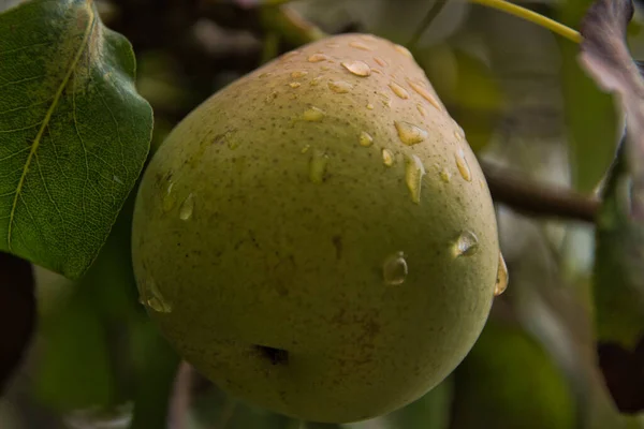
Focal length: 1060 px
* **closer one (point (x=613, y=312), the green pear @ (x=320, y=234)):** the green pear @ (x=320, y=234)
* **range to point (x=408, y=300):** 19.8 cm
* **point (x=173, y=257) observed depth:** 20.2 cm
* **point (x=58, y=149) z-depth:** 21.2 cm
* **d(the green pear @ (x=320, y=234), point (x=613, y=312)):** 8.2 cm
* **point-to-point distance point (x=58, y=149)–point (x=408, y=300):** 7.6 cm
